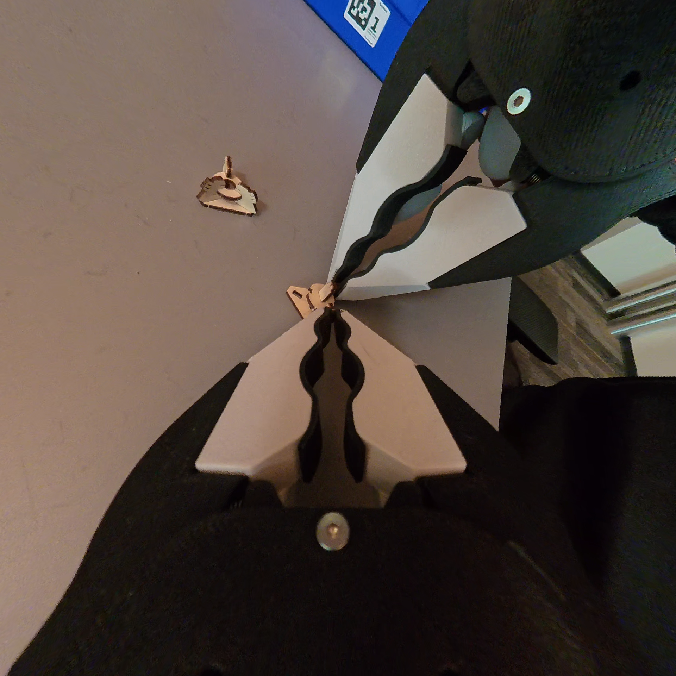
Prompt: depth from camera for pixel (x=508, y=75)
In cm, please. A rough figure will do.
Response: Around 8 centimetres.

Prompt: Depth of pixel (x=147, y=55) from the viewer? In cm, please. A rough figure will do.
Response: Roughly 18 centimetres.

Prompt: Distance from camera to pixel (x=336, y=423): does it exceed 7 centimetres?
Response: Yes.

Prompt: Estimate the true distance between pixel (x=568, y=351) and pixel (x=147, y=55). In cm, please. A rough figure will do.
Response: Estimated: 245 centimetres.

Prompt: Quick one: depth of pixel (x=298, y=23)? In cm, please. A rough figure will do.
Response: Depth: 27 centimetres.

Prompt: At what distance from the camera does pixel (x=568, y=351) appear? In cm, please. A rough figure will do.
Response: Around 193 centimetres.

